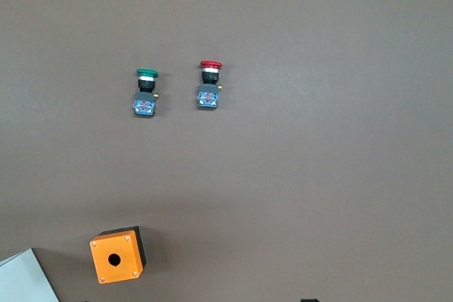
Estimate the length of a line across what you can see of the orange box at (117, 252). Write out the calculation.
Actual size ≈ 8.8 cm
Edges: (113, 230), (124, 280)
Size in the image = √((124 - 113)² + (280 - 230)²) = 51 px
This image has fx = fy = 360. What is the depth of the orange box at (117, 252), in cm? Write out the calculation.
Depth = focal length × actual size / size in the image = 360 × 8.8 / 51 = 62.1 cm
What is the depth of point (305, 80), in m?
0.630
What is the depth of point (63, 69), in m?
0.635
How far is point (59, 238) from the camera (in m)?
0.674
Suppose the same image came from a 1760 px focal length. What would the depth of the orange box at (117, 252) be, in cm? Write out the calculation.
Depth = focal length × actual size / size in the image = 1760 × 8.8 / 51 = 303.7 cm
